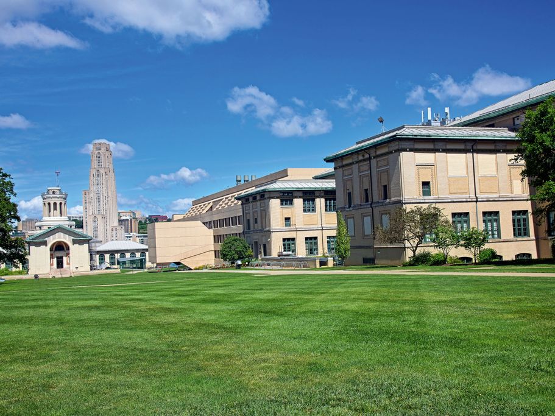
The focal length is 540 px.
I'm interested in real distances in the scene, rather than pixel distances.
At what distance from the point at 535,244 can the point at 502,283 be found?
35357 mm

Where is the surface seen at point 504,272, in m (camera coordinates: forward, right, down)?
(30.15, 12.65, 3.60)

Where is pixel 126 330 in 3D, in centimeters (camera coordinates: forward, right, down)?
(1498, -416, 337)

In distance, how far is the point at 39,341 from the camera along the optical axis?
13.7m

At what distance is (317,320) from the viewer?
15.0 m

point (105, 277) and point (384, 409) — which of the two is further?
point (105, 277)

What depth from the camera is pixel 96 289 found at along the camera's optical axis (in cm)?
3311

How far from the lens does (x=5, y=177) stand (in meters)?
63.0

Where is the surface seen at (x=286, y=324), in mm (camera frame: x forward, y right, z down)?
(14748, 233, 3165)

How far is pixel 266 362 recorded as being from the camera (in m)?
10.9

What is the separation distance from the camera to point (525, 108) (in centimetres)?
5367

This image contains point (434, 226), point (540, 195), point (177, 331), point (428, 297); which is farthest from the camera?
point (434, 226)

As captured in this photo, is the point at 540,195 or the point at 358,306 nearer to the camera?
the point at 358,306

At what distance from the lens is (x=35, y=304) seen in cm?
2236

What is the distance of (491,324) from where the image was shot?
12.8 meters

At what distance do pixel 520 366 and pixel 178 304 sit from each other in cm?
1376

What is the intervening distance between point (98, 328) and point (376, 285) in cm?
1286

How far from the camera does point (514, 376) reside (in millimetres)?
8986

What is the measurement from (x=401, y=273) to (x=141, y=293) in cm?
1642

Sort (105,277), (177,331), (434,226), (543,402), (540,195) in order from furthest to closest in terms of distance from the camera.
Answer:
(105,277) > (434,226) > (540,195) > (177,331) > (543,402)

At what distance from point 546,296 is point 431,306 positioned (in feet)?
12.5

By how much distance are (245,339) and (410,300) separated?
272 inches

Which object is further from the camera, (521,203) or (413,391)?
(521,203)
